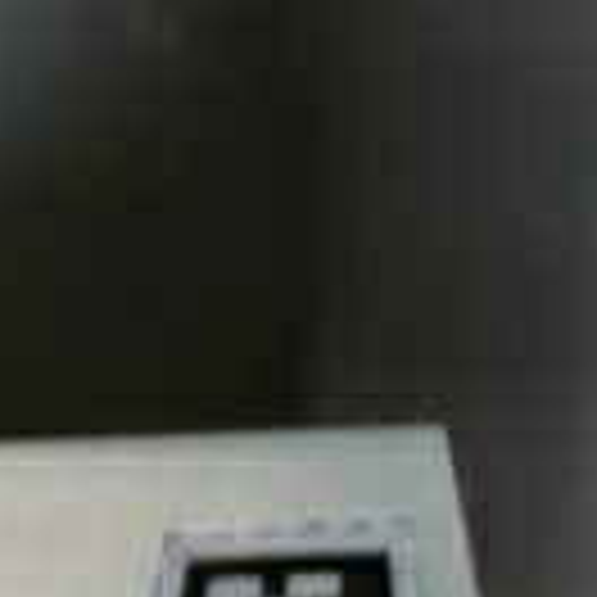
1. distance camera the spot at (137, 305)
10.5 centimetres
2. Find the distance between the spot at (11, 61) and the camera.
10.0 centimetres
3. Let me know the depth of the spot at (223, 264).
10.4 centimetres
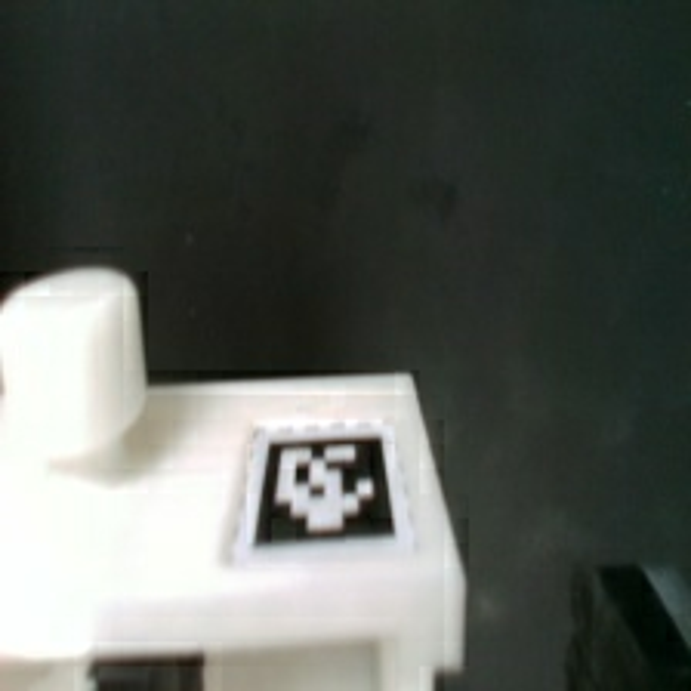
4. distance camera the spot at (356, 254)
14.5 centimetres
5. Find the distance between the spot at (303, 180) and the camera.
14.0 centimetres
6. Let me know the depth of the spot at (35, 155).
13.6 centimetres
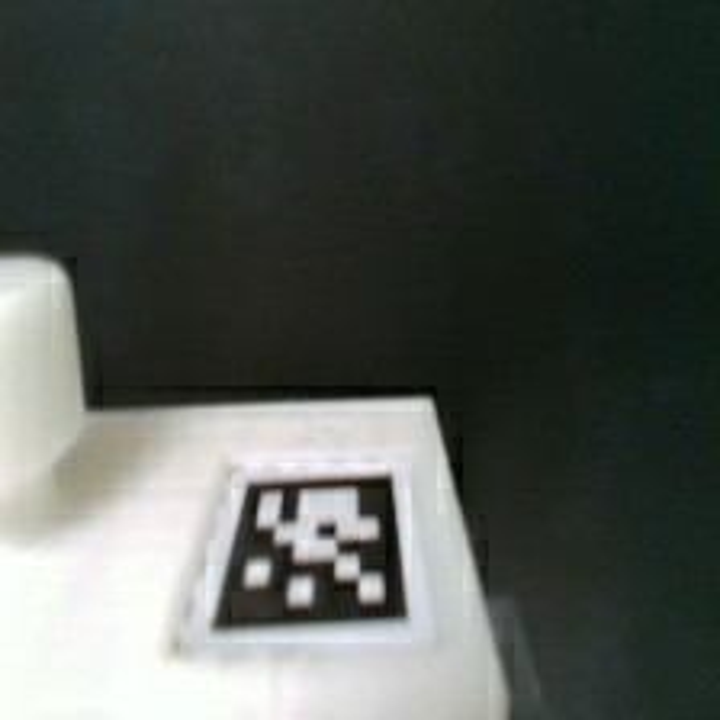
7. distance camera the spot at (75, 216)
9.0 centimetres
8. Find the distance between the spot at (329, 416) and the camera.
8.4 centimetres
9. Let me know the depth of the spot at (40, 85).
8.7 centimetres
